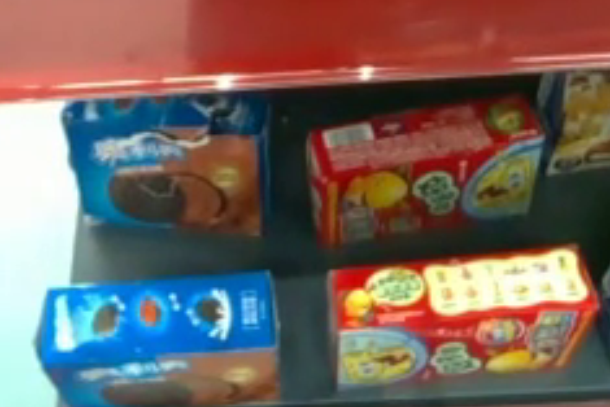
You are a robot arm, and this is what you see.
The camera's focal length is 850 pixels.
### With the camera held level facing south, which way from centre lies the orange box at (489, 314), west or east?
west

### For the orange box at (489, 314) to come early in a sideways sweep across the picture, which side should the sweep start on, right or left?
right

